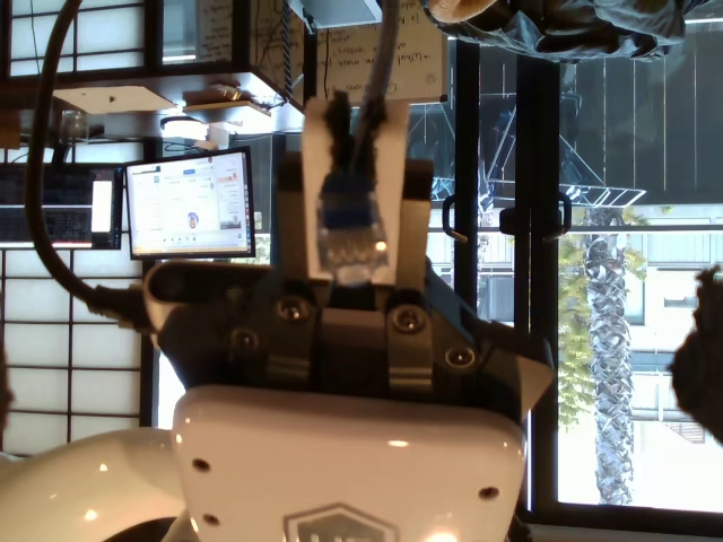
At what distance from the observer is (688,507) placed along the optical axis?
2.961 metres

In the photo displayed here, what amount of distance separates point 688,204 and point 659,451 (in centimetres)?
117.8

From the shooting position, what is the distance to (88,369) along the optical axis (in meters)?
2.772

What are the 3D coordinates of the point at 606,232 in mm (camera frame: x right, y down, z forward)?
(1157, -203, 3236)

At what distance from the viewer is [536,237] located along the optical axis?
105.51 inches

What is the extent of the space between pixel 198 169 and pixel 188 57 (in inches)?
19.41

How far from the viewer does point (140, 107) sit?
6.640 ft

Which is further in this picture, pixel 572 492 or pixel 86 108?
pixel 572 492

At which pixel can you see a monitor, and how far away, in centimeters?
[190,203], 226.4 centimeters

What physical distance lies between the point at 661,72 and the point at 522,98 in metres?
1.061

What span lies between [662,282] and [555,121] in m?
1.071

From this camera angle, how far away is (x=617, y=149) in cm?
333.0

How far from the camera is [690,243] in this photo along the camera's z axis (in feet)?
10.826

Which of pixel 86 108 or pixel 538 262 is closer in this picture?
pixel 86 108

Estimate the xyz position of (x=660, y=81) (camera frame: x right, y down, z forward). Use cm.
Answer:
(143.0, -91.8, 329.2)

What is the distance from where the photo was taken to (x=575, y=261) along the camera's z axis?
3.195 m

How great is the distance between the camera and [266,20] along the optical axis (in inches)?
85.43
